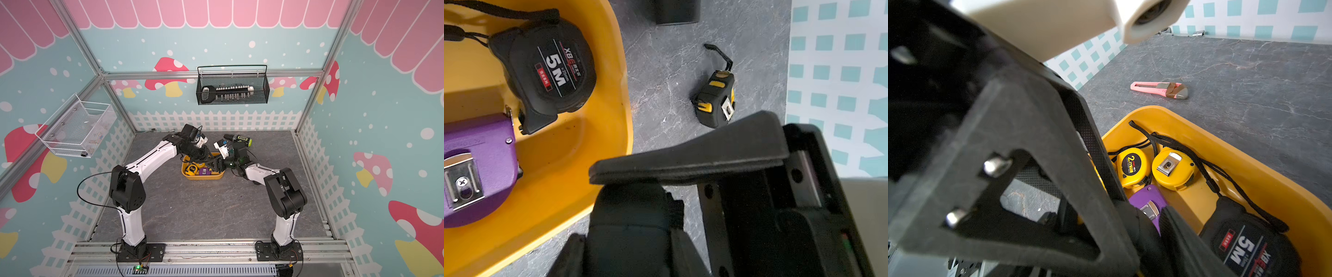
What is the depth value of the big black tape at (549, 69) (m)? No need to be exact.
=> 0.16 meters.
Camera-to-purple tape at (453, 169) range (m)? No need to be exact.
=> 0.14 meters.
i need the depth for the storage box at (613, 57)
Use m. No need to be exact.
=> 0.18 meters.
